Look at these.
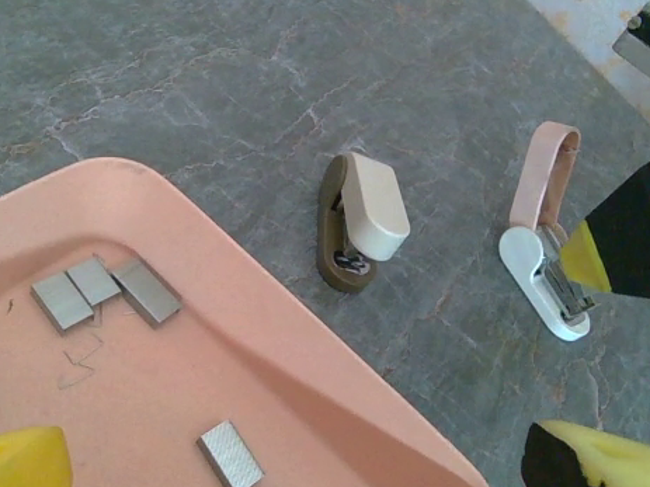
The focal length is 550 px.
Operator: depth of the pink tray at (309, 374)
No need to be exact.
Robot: around 192 mm
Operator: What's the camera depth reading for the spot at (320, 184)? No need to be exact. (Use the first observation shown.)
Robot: around 285 mm
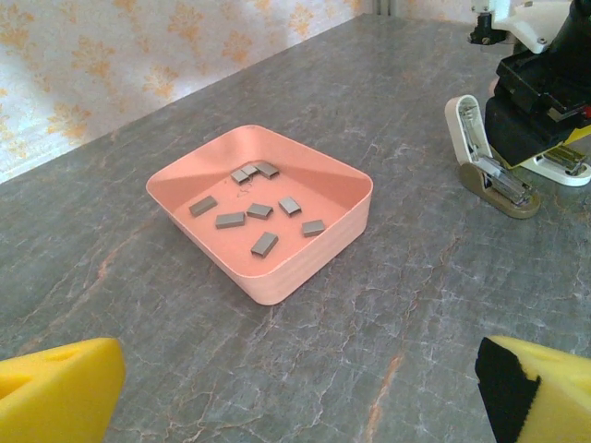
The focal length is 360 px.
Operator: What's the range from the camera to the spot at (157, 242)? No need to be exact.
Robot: around 340 mm
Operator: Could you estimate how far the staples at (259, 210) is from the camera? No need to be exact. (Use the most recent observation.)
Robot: around 335 mm
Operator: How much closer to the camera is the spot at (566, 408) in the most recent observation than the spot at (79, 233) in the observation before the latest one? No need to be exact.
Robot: 135 mm
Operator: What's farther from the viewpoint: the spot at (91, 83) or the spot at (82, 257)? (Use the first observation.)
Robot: the spot at (91, 83)
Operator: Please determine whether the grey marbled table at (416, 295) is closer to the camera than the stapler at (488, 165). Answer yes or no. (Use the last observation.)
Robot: yes
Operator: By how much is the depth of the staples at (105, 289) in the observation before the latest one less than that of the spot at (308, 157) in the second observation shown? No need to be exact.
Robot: 138 mm
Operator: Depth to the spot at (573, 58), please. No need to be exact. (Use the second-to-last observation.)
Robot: around 535 mm
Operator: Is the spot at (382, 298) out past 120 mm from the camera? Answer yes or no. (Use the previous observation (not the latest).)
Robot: yes
